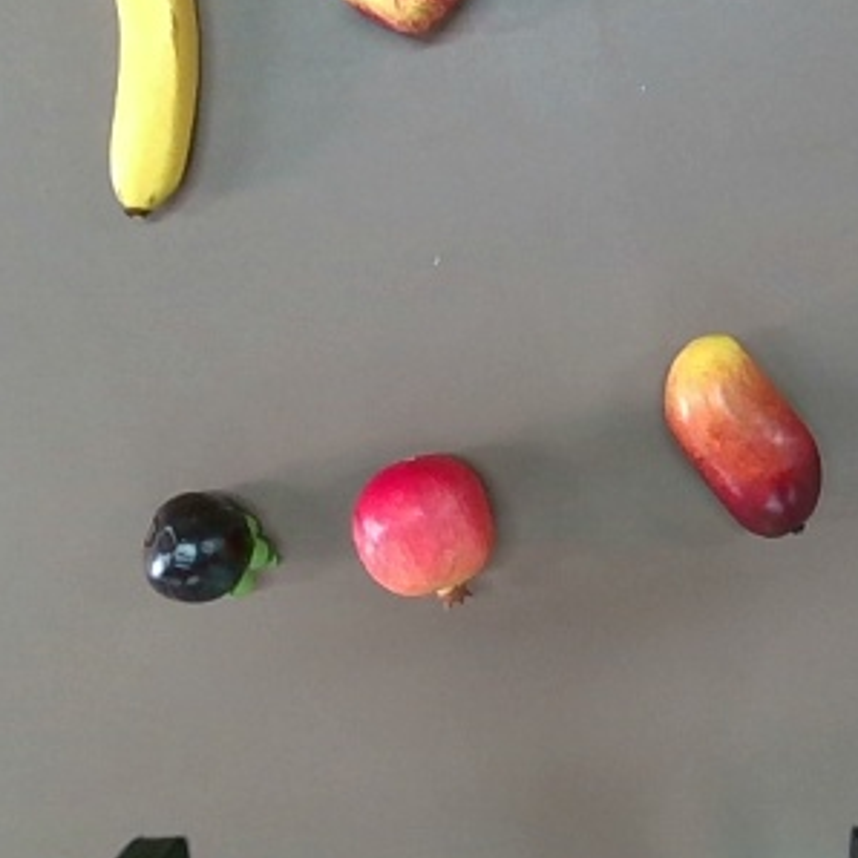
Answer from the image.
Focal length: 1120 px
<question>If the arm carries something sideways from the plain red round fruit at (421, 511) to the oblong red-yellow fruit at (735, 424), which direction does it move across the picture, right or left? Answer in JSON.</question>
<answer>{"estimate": "right"}</answer>
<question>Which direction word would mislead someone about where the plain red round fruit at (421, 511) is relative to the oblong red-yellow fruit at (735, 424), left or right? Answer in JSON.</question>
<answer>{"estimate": "right"}</answer>
